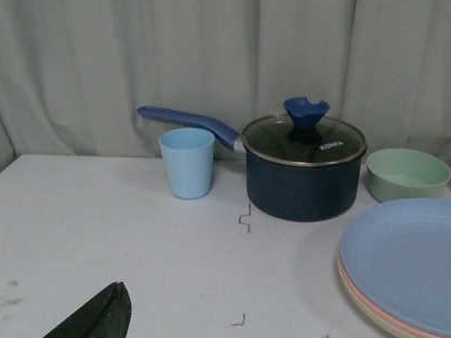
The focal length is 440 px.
Question: Left/right offset of the blue plate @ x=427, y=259 with respect to the end effector in centimeters? Round it.
Answer: 18 cm to the right

Question: What forward advance puts the fingertips level with the blue plate in centimeters? Round it.
Answer: About 32 cm

